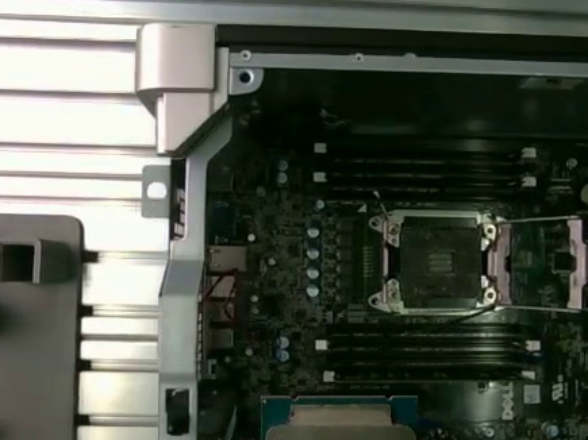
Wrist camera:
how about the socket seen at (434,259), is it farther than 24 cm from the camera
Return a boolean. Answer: True
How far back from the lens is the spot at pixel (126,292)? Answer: 39.4 cm
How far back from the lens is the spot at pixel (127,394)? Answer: 38.6 cm
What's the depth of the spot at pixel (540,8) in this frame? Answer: 42.3 cm
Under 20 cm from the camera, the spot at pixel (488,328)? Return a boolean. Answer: False
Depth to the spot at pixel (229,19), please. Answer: 41.6 cm
